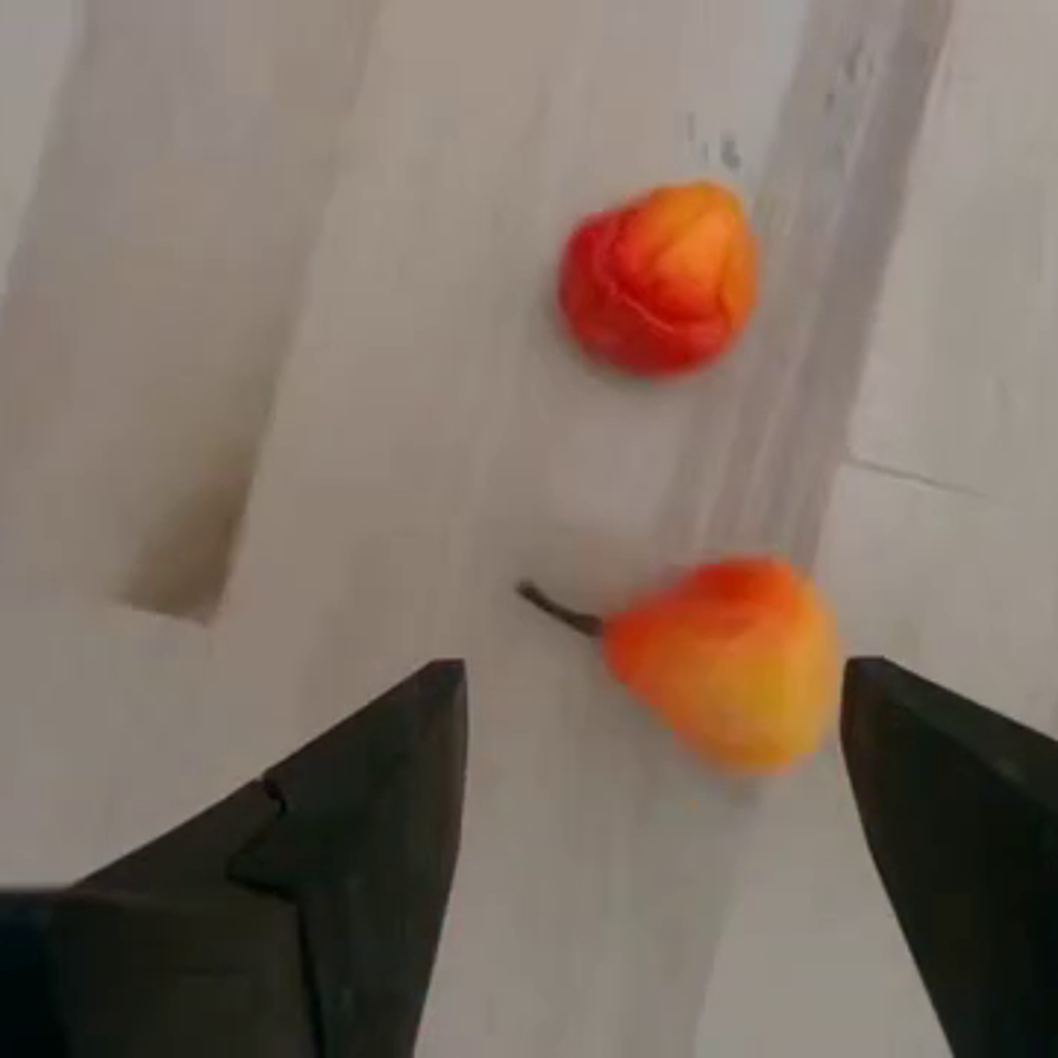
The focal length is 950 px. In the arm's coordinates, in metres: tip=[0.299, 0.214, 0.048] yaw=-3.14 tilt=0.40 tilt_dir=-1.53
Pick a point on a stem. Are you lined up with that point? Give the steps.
Stem: pixel (586, 621)
Spot straight below the gripper: (633, 669)
Gap right in the picture: about -0.007 m
Gap up in the picture: about 0.006 m
Picture right, in the arm's axes = (cos(yaw), sin(yaw)) = (cos(-3.14), sin(-3.14)) = (-1.000, -0.002)
Picture up, in the arm's axes = (-sin(yaw), cos(yaw)) = (0.002, -1.000)
Move = gap right * picture right + gap up * picture up = -0.007 * (-1.000, -0.002) + 0.006 * (0.002, -1.000) = (0.007, -0.006) m
Goal = tip + move = (0.299, 0.214) + (0.007, -0.006) = (0.306, 0.208) m
Length of the move = sqrt(0.007^2 + (-0.006)^2) = 0.009 m
Lined up (within 0.02 m)? 0.009 < 0.02, so yes
